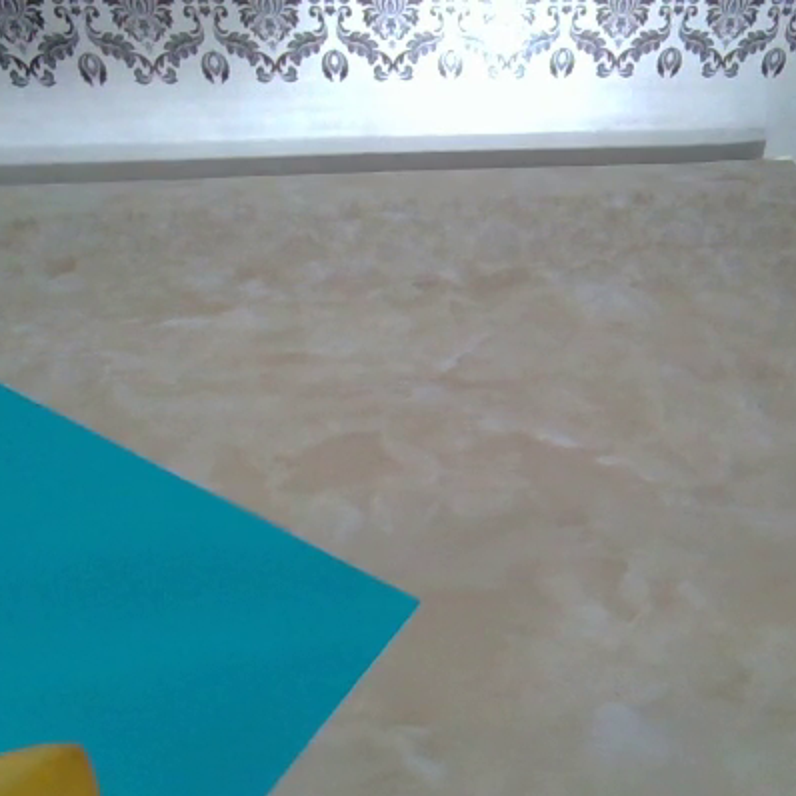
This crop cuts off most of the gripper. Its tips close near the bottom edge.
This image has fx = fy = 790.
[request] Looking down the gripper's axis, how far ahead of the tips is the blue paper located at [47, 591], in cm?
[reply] Approximately 11.4 centimetres
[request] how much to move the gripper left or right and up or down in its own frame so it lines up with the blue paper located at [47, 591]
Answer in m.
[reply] Left 0.121 metres, down 0.047 metres
